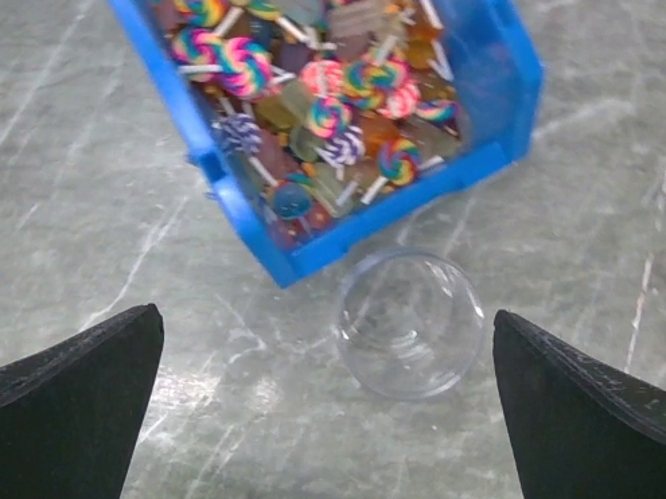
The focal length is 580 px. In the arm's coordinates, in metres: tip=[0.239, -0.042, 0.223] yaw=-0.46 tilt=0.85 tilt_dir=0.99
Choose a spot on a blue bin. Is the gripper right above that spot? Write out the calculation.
Blue bin: pixel (498, 70)
Going straight down, the gripper lands at: (297, 273)
Offset right in the image ~ 0.091 m
Offset up in the image ~ 0.098 m
Image right, in the arm's axes = (cos(yaw), sin(yaw)) = (cos(-0.46), sin(-0.46)) = (0.896, -0.444)
Image up, in the arm's axes = (-sin(yaw), cos(yaw)) = (0.444, 0.896)
Move = offset right * image right + offset up * image up = 0.091 * (0.896, -0.444) + 0.098 * (0.444, 0.896) = (0.125, 0.047) m
New position = tip + move = (0.239, -0.042) + (0.125, 0.047) = (0.364, 0.005) m
Length of the move = sqrt(0.125**2 + 0.047**2) = 0.134 m
Lined up (within 0.02 m)? 0.134 >= 0.02, so no
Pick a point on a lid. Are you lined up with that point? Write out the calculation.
Lid: pixel (411, 315)
Going straight down, the gripper lands at: (297, 273)
Offset right in the image ~ 0.075 m
Offset up in the image ~ -0.031 m
Image right, in the arm's axes = (cos(yaw), sin(yaw)) = (cos(-0.46), sin(-0.46)) = (0.896, -0.444)
Image up, in the arm's axes = (-sin(yaw), cos(yaw)) = (0.444, 0.896)
Move = offset right * image right + offset up * image up = 0.075 * (0.896, -0.444) + (-0.031) * (0.444, 0.896) = (0.053, -0.061) m
New position = tip + move = (0.239, -0.042) + (0.053, -0.061) = (0.292, -0.103) m
Length of the move = sqrt(0.053**2 + (-0.061)**2) = 0.081 m
Lined up (within 0.02 m)? 0.081 >= 0.02, so no
